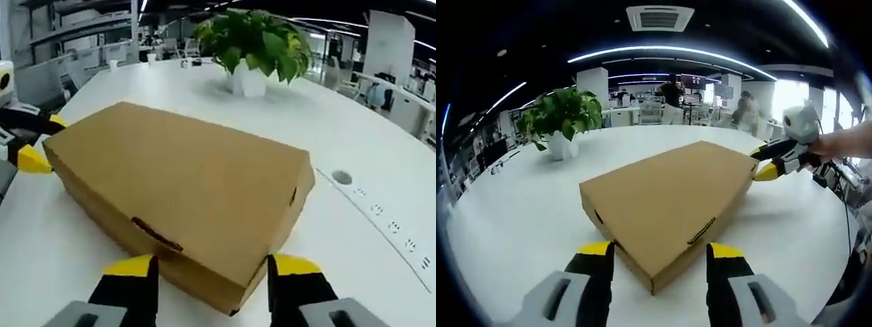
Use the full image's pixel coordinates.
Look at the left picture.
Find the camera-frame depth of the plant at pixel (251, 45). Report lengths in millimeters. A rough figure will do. Approximately 517 mm.
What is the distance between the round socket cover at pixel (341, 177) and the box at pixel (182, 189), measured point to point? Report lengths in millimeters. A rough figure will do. 295 mm or so.
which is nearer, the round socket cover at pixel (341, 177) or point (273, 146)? Point (273, 146), it seems.
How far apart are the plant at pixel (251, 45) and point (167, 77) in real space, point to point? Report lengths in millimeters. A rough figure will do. The distance is about 519 mm.
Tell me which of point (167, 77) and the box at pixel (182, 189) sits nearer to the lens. The box at pixel (182, 189) is closest.
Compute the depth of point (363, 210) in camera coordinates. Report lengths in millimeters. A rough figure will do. Around 249 mm.
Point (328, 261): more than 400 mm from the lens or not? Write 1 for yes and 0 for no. 0
